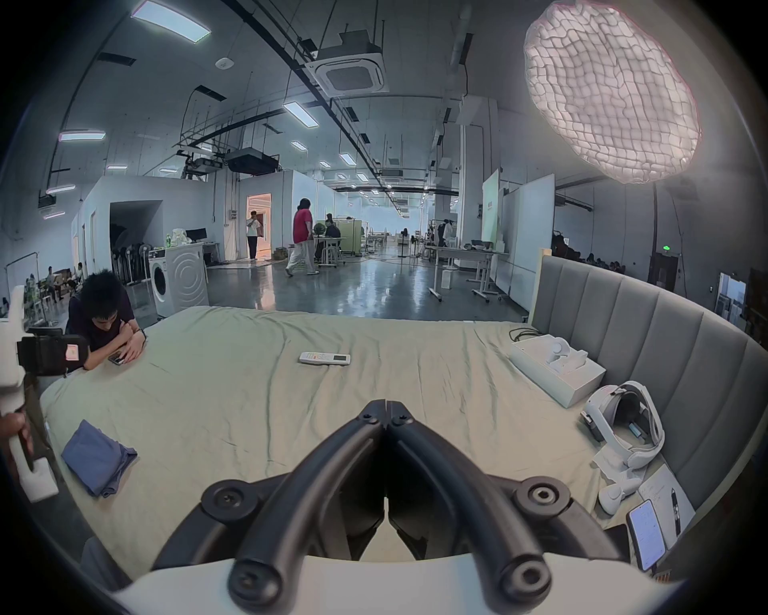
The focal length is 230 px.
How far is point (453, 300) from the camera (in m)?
3.180
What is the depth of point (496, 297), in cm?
348.4
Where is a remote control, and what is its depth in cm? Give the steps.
Location: (308, 357)
Opposite edges: (299, 358), (350, 359)
Size in pixels = √((350 - 299)² + (359 - 358)²) = 51 px
Actual size ≈ 16.0 cm
Distance = focal length × actual size / size in pixels = 230 × 16.0 / 51 = 72.2 cm
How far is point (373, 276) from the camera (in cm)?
458.7
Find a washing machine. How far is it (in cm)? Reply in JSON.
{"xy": [185, 285], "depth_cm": 200.0}
